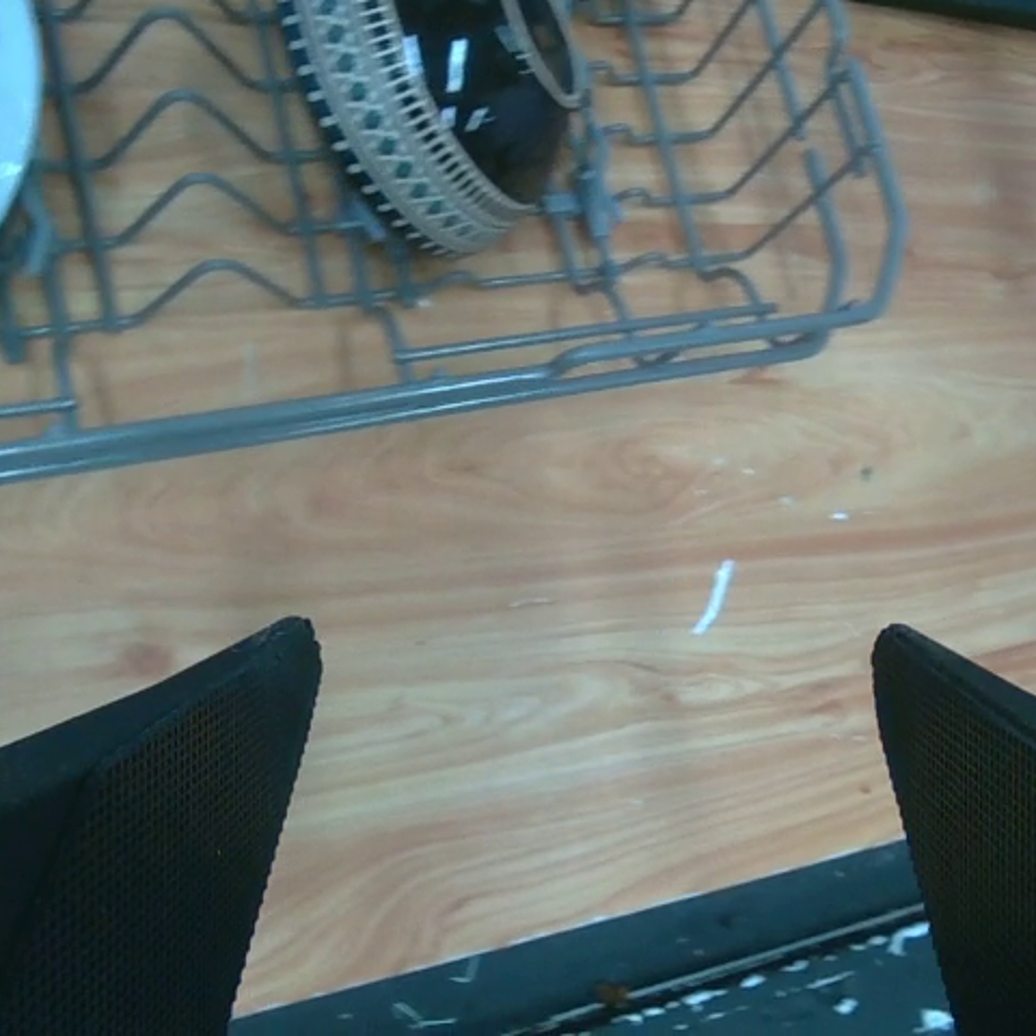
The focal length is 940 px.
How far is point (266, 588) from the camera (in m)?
0.317
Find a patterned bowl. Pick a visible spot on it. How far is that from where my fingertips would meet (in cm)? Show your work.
Where the fingertips would meet: at (590, 643), depth ~ 14.9 cm
Patterned bowl: at (441, 80), depth ~ 26.9 cm
Forward = object depth - fingertip depth = 26.9 - 14.9 = 12.0 cm
Right of the fingertips ~ -4.4 cm
Down from the fingertips ~ -14.8 cm
Straight-line distance = sqrt(forward**2 + right**2 + down**2) = sqrt(12.0**2 + (-4.4)**2 + (-14.8)**2) = 19.6 cm
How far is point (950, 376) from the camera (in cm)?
44.0
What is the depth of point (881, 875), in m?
0.381
